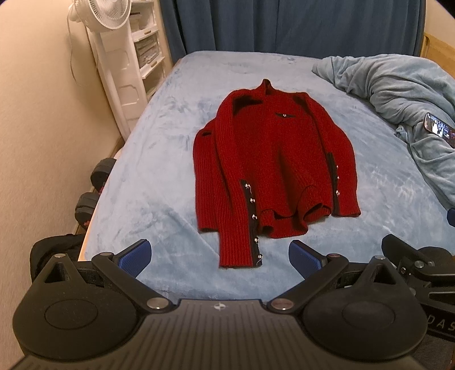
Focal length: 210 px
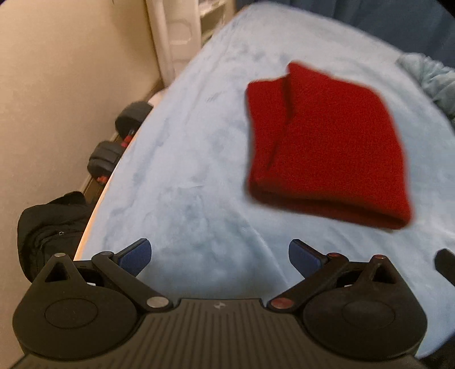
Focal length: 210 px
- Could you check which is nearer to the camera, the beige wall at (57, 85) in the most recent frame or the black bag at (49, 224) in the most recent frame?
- Closer: the black bag
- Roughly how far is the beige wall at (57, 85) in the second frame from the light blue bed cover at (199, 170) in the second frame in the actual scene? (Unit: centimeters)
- About 58.2 cm apart.
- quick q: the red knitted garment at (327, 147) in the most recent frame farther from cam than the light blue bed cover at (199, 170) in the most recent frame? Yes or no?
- No.
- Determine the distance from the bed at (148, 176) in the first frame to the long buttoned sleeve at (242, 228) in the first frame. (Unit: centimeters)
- 26.7 cm or so.
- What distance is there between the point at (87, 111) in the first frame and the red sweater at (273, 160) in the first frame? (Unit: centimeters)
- Around 97.3 cm, point to point.
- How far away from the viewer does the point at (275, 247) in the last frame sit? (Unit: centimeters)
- 22.6 cm or so.
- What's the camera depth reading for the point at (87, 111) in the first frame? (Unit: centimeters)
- 87.8 cm from the camera.
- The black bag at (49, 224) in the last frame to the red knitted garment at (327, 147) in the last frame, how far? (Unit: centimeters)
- Somewhere around 51.2 cm.
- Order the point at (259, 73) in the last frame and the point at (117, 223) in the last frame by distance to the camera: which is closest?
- The point at (117, 223) in the last frame is nearer.
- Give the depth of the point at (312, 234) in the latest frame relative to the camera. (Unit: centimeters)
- Maybe 23.4 cm.
